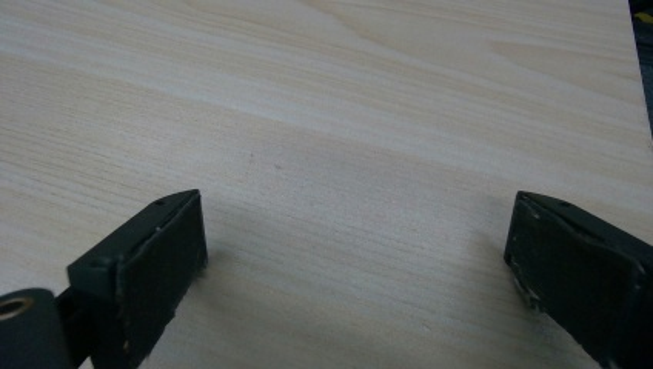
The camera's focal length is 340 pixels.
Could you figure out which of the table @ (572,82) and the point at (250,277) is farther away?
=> The table @ (572,82).
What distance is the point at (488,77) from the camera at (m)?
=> 0.138 metres.
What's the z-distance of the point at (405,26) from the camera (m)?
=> 0.151 metres.
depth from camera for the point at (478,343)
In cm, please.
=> 9.3 centimetres.
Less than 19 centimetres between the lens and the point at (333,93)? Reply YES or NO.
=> YES.
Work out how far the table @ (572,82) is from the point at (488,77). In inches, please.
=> 1.3 inches.
